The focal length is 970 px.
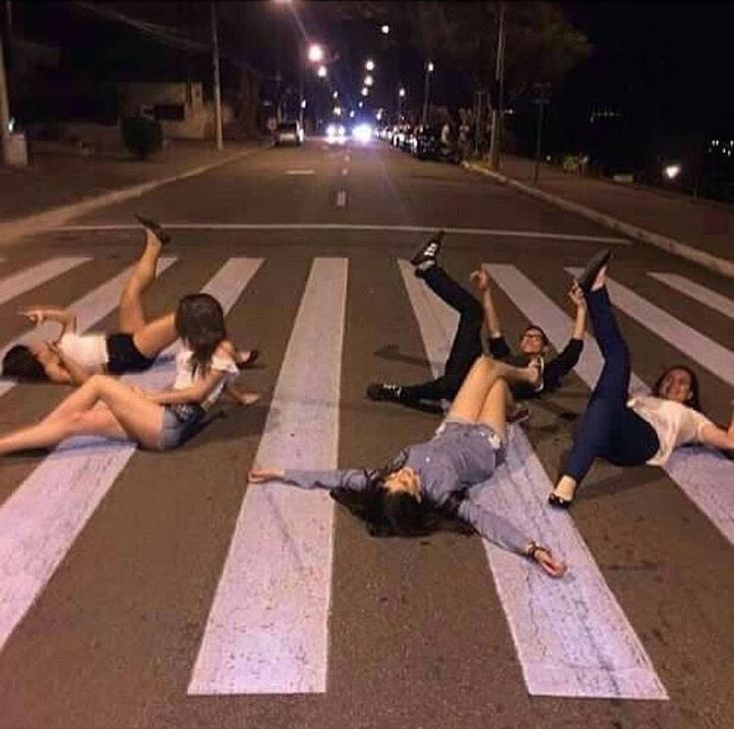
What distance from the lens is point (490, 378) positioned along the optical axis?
5.49m

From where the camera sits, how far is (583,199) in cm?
2334

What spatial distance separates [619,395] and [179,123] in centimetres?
6020

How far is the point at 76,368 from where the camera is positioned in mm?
6734

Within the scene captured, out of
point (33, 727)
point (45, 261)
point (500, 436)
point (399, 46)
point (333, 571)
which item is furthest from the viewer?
point (399, 46)

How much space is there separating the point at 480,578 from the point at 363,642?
0.76m

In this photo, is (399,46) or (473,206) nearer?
(473,206)

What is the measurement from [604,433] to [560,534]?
0.76 m

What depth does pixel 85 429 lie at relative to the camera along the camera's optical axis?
559cm

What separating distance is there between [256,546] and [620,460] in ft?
7.47

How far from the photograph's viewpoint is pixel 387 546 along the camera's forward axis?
4566mm

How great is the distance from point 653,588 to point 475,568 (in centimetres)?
78

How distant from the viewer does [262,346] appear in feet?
27.0

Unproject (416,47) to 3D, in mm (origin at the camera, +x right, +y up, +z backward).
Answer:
(2777, 17840, -54594)

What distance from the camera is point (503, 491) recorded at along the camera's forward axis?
524 centimetres

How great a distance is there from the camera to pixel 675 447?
587 cm

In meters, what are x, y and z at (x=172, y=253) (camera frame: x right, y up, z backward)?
(-2.69, 1.53, -13.41)

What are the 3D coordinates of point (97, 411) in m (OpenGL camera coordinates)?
(-1.56, -0.27, -5.62)

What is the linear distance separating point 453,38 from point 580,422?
39.7m

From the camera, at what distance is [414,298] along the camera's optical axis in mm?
10484

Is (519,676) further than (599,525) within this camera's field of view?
No

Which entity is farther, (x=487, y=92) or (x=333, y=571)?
(x=487, y=92)

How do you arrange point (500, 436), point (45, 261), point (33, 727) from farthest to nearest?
point (45, 261) → point (500, 436) → point (33, 727)
